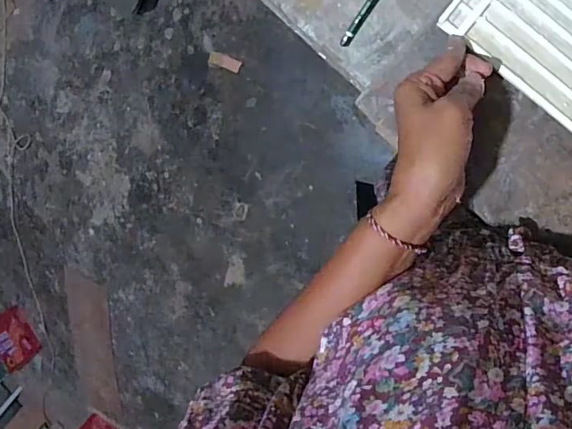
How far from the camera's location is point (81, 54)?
161.5cm

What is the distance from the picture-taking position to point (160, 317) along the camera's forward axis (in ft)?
6.015

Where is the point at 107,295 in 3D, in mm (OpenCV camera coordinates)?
(-776, 344, 1954)

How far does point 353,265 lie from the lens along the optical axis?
31.7cm

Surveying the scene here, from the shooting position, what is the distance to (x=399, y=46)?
0.411 meters

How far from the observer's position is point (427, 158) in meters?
0.284

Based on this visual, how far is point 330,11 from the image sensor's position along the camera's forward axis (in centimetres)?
42.1

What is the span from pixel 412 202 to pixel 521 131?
129 mm

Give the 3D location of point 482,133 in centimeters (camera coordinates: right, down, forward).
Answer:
(15.0, -6.3, 35.0)

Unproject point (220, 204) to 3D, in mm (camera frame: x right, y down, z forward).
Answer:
(-209, -27, 1538)

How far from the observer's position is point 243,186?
4.913ft

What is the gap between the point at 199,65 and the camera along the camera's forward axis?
1.443 metres

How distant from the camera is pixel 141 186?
5.474ft
